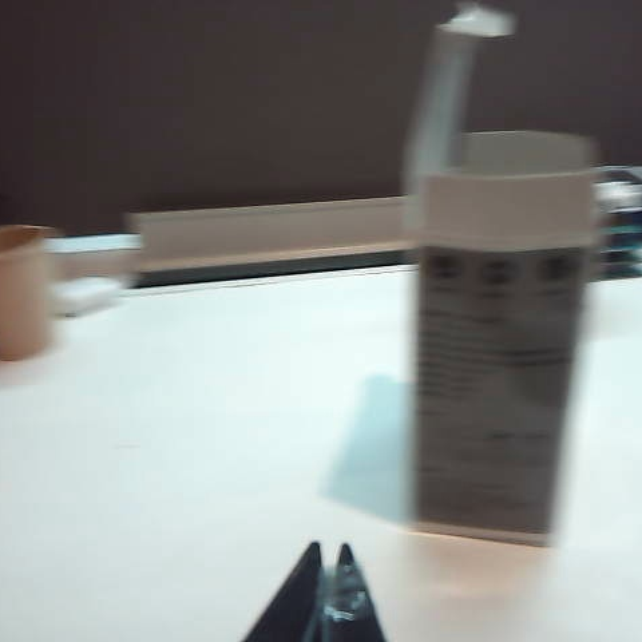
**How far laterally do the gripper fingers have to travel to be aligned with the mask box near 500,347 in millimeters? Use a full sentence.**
Relative to the jaws, the side-to-side position of the mask box near 500,347 is 57 mm right.

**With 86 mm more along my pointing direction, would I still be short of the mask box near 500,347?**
Yes.

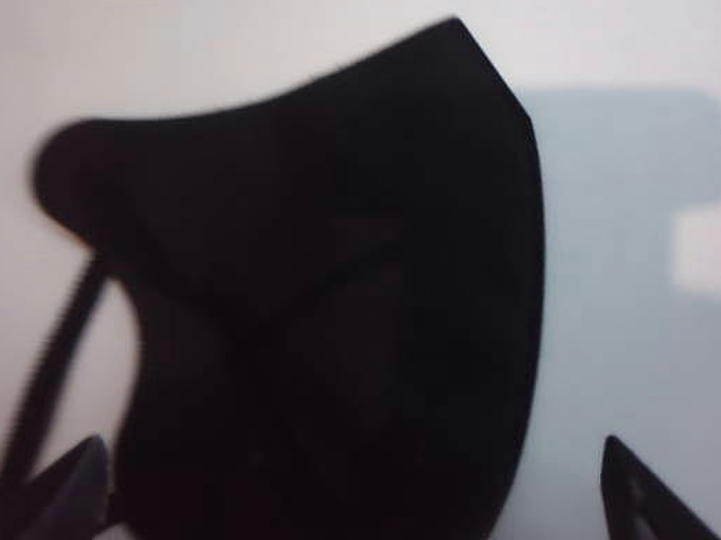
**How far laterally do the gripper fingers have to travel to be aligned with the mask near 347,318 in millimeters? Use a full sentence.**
Relative to the jaws, the side-to-side position of the mask near 347,318 is 5 mm left.

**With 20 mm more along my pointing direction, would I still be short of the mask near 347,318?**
Yes.

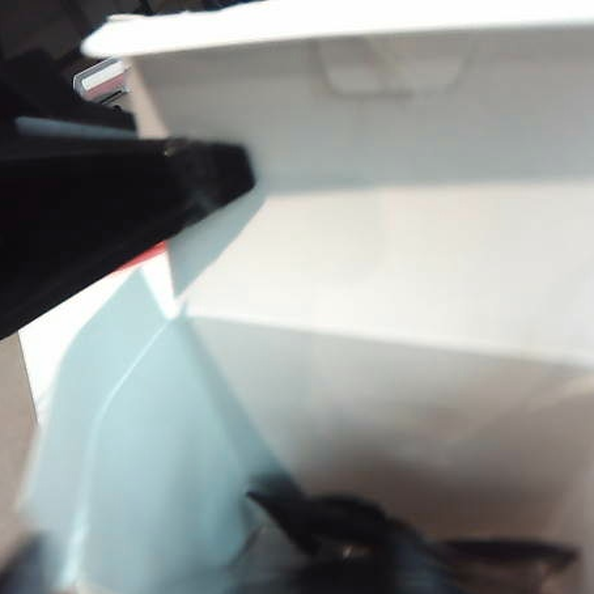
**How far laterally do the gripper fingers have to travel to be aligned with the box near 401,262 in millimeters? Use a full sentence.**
Relative to the jaws, the side-to-side position of the box near 401,262 is 38 mm right.

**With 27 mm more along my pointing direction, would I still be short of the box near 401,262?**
Yes.

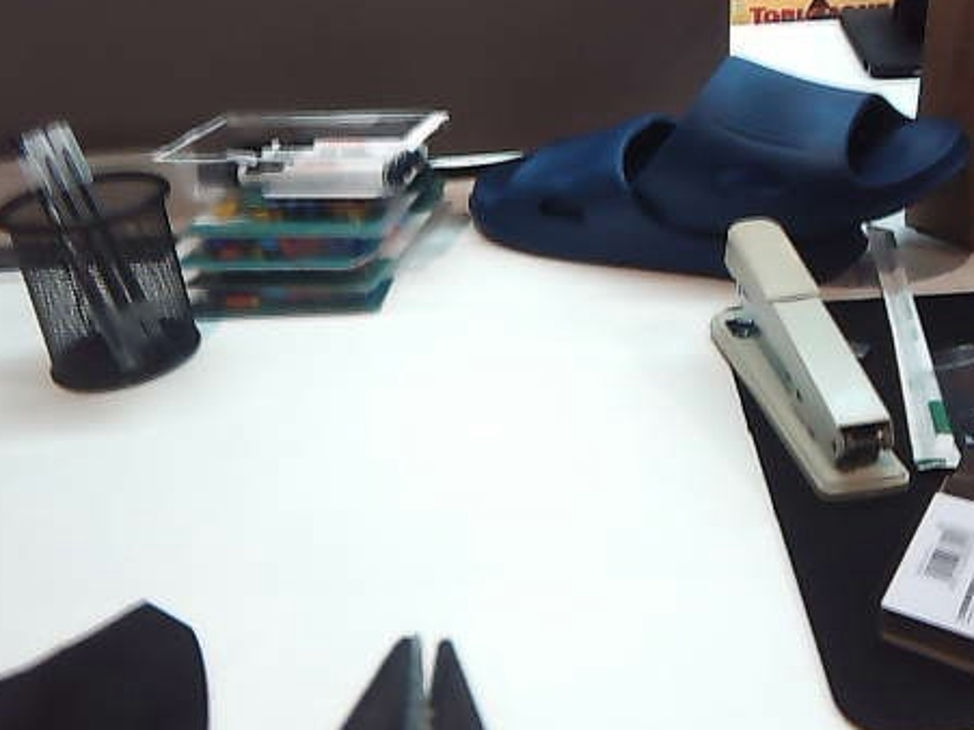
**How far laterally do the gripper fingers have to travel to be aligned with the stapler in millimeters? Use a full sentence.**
Relative to the jaws, the side-to-side position of the stapler is 127 mm right.

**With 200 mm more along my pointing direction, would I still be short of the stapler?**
Yes.

